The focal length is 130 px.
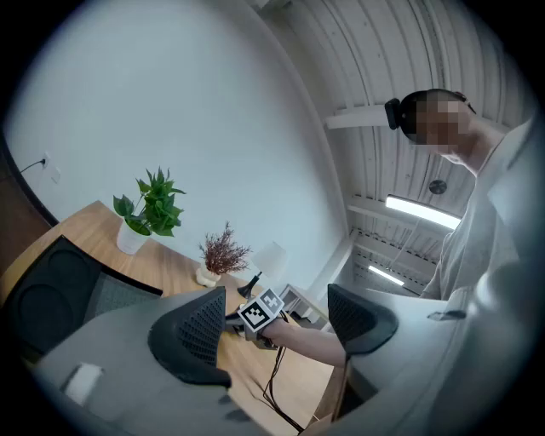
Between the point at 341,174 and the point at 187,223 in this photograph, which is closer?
the point at 187,223

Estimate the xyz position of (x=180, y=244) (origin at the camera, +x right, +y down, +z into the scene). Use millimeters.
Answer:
(-757, 213, 896)

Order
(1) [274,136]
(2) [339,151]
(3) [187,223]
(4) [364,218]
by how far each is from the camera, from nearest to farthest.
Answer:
(3) [187,223] < (1) [274,136] < (2) [339,151] < (4) [364,218]

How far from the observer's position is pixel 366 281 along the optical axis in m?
3.457

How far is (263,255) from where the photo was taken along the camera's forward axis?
698 mm

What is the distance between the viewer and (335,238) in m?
2.576

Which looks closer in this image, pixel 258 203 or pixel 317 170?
pixel 258 203

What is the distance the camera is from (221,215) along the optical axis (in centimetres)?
105.7

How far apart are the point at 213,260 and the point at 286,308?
231.9 cm

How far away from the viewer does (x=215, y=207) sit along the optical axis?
1012 millimetres

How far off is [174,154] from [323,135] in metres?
1.579

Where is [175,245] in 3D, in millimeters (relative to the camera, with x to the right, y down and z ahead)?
(-787, 219, 877)

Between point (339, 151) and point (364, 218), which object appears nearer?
point (339, 151)

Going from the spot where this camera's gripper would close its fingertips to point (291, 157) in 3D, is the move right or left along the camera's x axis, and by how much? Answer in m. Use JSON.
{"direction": "right", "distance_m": 0.186}

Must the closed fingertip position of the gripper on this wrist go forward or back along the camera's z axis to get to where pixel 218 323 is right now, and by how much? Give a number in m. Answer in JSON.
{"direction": "back", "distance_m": 0.027}

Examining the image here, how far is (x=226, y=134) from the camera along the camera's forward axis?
90.0cm

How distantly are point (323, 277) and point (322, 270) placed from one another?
0.504 feet

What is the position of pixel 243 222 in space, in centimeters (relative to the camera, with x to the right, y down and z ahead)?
(-28.4, 4.0, 120.1)

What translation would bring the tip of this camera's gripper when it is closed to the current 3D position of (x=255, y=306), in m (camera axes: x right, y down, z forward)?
(-0.048, 0.142, 0.142)

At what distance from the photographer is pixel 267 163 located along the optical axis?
1179mm

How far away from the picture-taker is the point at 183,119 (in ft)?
2.260

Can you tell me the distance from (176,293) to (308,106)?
1897mm

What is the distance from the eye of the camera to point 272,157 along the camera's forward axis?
1.188 m

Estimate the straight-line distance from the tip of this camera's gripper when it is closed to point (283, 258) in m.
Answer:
0.626

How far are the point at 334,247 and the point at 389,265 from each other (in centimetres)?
192.6

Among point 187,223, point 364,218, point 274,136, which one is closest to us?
point 187,223

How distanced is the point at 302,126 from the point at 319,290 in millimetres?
2863
